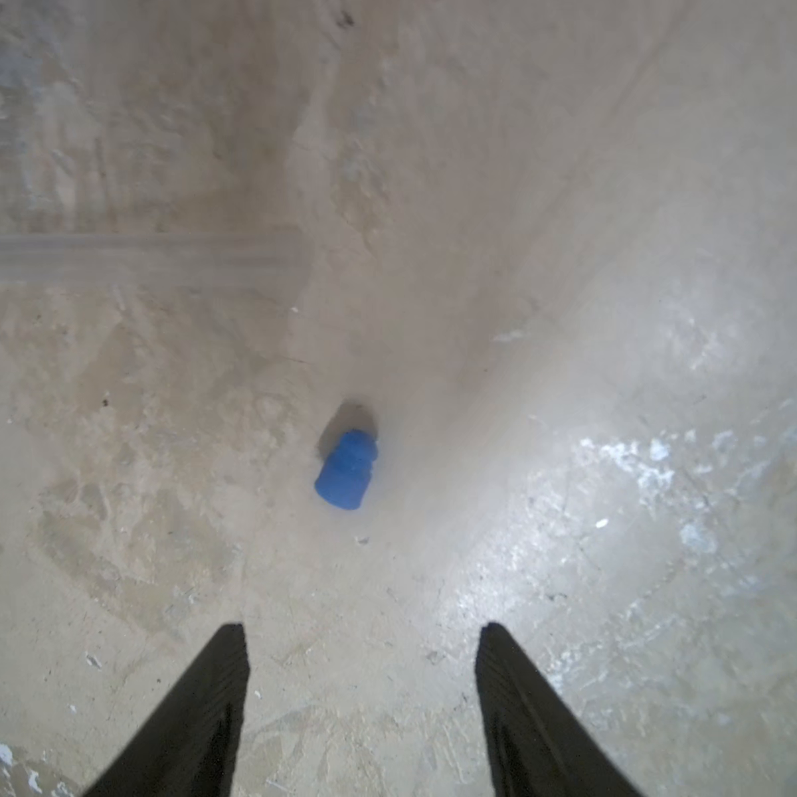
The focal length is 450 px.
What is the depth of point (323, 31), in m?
0.117
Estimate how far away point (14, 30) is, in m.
0.136
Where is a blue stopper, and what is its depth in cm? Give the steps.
Position in the image: (341, 485)
Edge pixels: (325, 459), (371, 477)
Size in the image = √((371 - 325)² + (477 - 459)²) = 49 px
True size ≈ 1.5 cm
Distance = focal length · true size / size in the image = 450 · 1.5 / 49 = 13.8 cm
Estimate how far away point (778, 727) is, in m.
0.143
